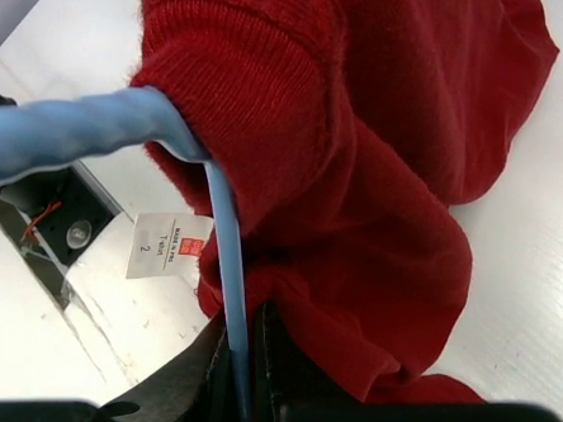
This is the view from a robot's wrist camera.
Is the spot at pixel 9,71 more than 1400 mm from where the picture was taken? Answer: no
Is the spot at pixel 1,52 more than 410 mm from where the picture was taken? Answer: yes
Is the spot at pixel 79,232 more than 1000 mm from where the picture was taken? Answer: no
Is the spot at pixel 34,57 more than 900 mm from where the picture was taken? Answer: no
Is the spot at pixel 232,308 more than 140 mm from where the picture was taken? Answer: no
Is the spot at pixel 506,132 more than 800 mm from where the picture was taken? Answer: no
